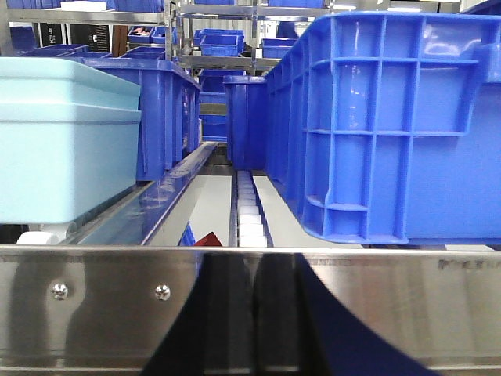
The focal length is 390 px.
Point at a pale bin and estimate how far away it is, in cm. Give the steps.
Location: (63, 141)
Edge pixels: (70, 61), (70, 221)
Apparent size = 221 - 61 = 160 px
Actual size ≈ 12.3 cm
Depth = focal length · actual size / apparent size = 390 · 12.3 / 160 = 30.0 cm
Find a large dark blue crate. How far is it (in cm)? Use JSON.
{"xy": [391, 126], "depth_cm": 28.0}
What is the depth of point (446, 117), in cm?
28.2
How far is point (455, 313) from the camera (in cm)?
23.6
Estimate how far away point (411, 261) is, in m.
0.234
